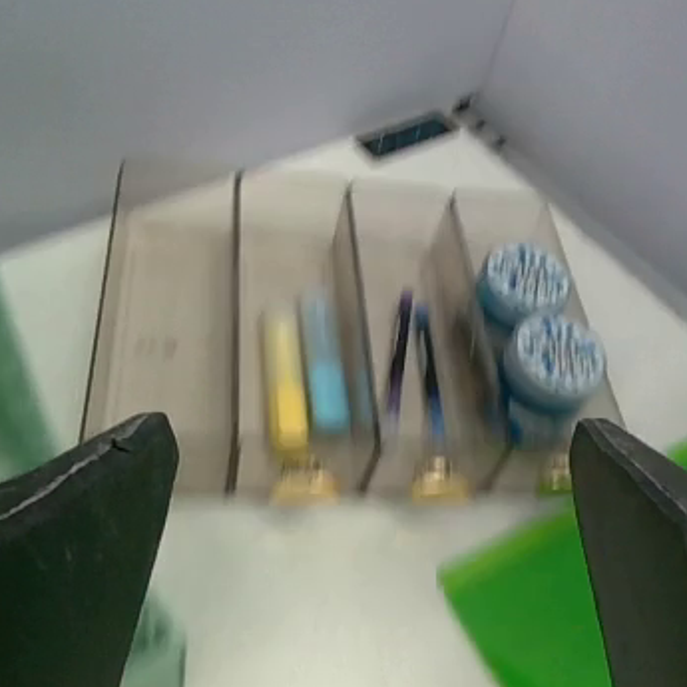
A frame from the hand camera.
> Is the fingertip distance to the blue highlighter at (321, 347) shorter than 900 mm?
Yes.
